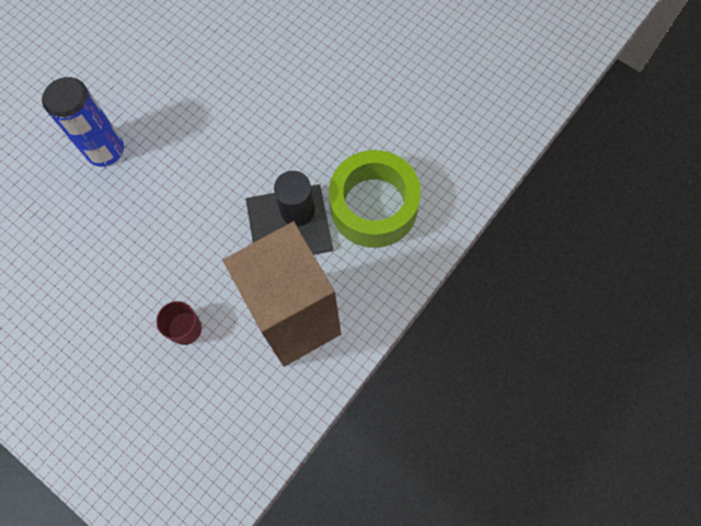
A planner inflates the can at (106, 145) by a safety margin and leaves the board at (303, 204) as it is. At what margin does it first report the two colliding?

0.178 metres

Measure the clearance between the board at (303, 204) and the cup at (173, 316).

0.094 metres

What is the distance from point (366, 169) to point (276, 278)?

0.260 metres

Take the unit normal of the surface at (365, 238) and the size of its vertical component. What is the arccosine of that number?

89°

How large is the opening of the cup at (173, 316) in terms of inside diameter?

0.043 metres

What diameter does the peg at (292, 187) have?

0.043 metres

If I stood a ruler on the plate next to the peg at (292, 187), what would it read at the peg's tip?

0.069 metres

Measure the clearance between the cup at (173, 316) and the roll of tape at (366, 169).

0.200 metres

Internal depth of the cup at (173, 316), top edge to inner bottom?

0.043 metres

